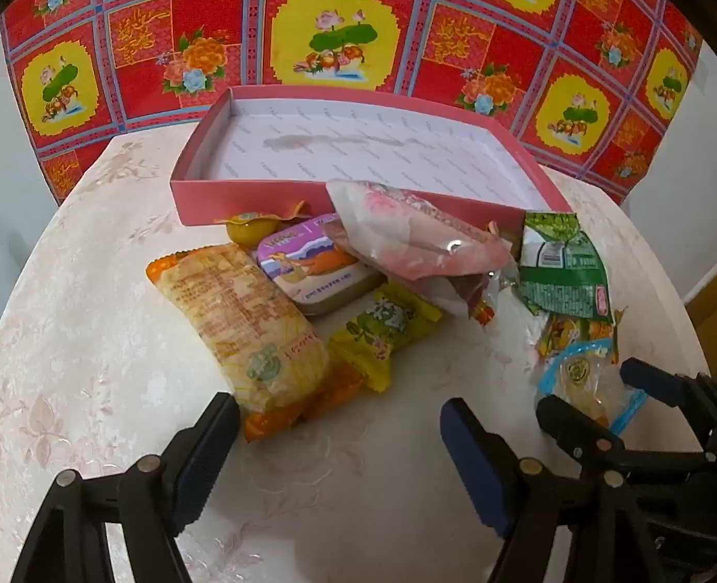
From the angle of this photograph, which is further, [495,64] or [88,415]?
[495,64]

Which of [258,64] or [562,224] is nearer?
[562,224]

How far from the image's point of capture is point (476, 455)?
79mm

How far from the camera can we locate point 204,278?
0.126 metres

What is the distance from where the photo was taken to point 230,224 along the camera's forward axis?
0.486 ft

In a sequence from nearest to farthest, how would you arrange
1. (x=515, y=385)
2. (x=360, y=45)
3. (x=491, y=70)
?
(x=515, y=385) → (x=360, y=45) → (x=491, y=70)

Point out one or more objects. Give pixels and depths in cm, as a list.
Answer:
- pink bag [403, 232]: 10.5 cm

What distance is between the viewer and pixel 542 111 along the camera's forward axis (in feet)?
0.934

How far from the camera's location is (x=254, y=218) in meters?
0.147

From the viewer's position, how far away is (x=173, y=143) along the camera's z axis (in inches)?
8.93

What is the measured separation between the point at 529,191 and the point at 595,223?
0.109 m

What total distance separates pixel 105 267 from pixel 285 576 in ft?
0.593

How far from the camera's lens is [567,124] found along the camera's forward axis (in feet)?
0.962

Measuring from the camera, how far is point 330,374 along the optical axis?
11.1 centimetres

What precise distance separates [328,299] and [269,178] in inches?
4.59

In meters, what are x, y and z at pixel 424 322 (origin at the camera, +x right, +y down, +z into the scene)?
(0.029, 0.013, 0.137)

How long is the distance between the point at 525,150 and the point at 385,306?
243 mm

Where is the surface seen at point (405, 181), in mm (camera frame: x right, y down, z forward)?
(36, -84, 229)
